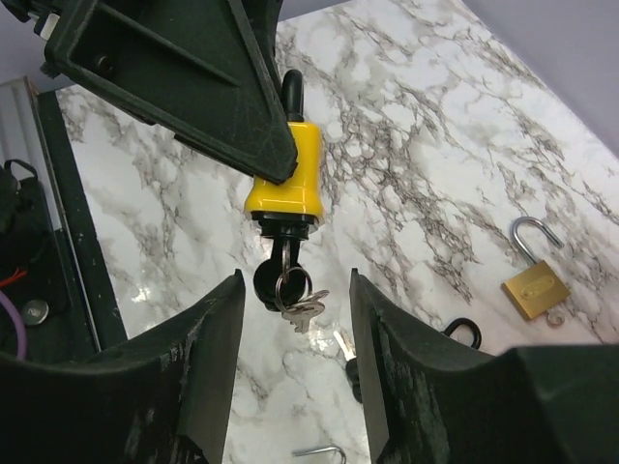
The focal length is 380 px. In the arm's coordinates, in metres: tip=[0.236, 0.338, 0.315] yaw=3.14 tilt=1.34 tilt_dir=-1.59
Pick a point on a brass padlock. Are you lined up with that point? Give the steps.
Brass padlock: at (536, 290)
Where the gripper would land if lowered vertically: (296, 290)
Error right in the image ≈ 0.287 m
Error up in the image ≈ 0.089 m
Image right, in the arm's axes = (cos(yaw), sin(yaw)) = (cos(3.14), sin(3.14)) = (-1.000, 0.002)
Image up, in the arm's axes = (-sin(yaw), cos(yaw)) = (-0.002, -1.000)
Move = error right × image right + error up × image up = 0.287 × (-1.000, 0.002) + 0.089 × (-0.002, -1.000) = (-0.287, -0.088) m
New position = tip + move = (0.236, 0.338) + (-0.287, -0.088) = (-0.051, 0.250) m
Length of the move = √((-0.287)² + (-0.088)²) = 0.300 m
Lined up (within 0.02 m)? 0.300 ≥ 0.02, so no
